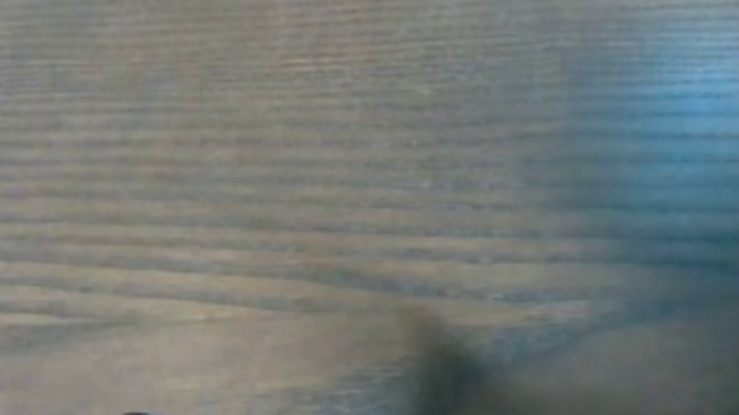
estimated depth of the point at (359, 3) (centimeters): 24
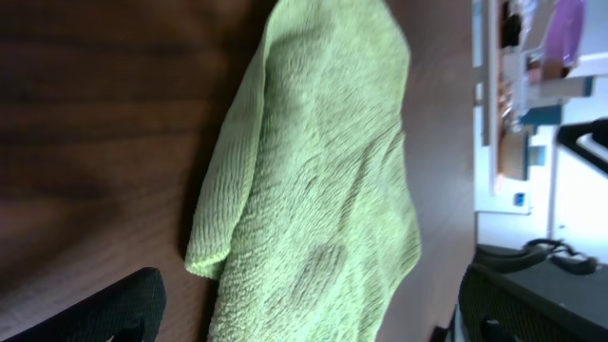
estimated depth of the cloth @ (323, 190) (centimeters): 22
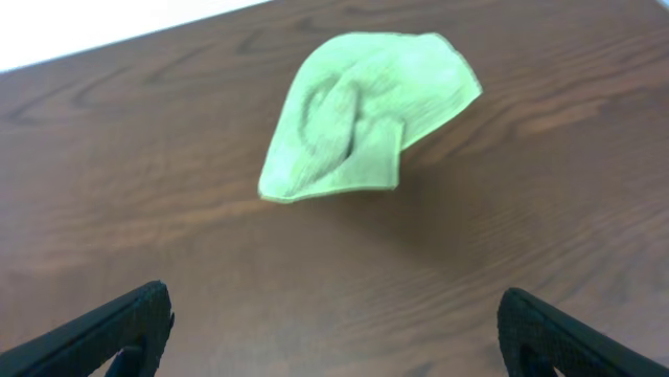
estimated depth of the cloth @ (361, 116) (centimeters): 38
